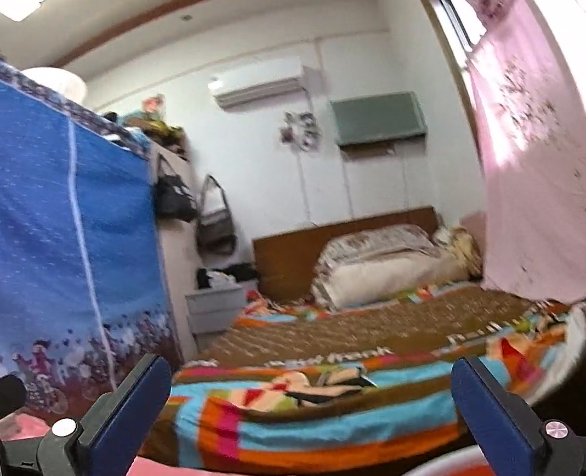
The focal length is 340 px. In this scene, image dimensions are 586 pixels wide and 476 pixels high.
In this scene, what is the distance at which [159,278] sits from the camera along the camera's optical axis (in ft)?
5.934

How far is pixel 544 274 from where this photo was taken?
1.051 m

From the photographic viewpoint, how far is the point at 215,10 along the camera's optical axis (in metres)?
2.638

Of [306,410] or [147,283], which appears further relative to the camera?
[147,283]

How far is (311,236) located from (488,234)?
51.64 inches

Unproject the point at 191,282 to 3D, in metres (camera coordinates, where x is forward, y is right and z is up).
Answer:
(2.343, -0.736, -0.311)

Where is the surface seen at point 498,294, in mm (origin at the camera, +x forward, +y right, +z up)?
(1235, 876, -229)

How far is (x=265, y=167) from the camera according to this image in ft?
8.813

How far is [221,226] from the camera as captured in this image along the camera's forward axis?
2.607 m

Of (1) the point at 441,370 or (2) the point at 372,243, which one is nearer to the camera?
(1) the point at 441,370

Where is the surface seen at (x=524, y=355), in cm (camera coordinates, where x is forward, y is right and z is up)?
(51.5, 45.2, -22.2)

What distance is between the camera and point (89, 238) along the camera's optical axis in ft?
4.084

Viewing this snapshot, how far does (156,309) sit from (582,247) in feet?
6.420

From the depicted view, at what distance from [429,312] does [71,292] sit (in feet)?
4.695

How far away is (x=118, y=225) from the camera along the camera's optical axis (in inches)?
59.23

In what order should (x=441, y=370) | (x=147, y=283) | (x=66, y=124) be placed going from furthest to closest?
(x=147, y=283) > (x=66, y=124) > (x=441, y=370)

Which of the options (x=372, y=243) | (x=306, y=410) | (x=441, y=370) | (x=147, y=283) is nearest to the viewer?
(x=306, y=410)

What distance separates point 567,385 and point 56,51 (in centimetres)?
431.6

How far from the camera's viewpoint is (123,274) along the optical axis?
1.454 metres

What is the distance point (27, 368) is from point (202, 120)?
248.4cm

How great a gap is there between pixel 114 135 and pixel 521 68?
1.999 m

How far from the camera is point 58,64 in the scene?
8.627 feet

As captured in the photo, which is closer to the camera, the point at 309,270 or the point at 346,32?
the point at 309,270
